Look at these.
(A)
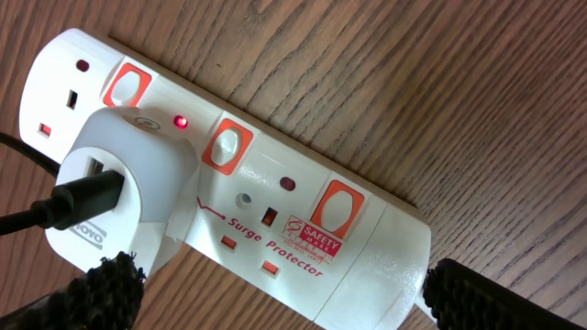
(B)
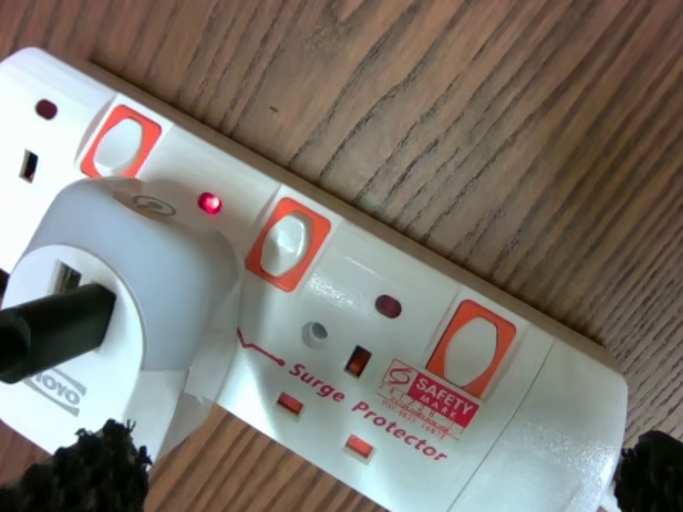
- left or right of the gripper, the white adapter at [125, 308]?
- Left, no doubt.
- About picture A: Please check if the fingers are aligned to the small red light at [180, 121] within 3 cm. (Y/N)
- N.
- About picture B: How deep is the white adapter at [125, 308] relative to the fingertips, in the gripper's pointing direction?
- The white adapter at [125, 308]: 1.7 cm.
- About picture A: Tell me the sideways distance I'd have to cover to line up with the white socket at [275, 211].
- Just about 0.7 cm left.
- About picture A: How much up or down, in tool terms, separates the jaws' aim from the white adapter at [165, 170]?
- That's 2.5 cm up, gripper frame.
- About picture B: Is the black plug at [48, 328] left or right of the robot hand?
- Confirmed: left.
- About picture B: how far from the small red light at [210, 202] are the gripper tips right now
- Around 8.0 cm, I'd say.
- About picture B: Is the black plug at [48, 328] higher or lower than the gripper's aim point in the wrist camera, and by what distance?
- Move 2.5 cm up.
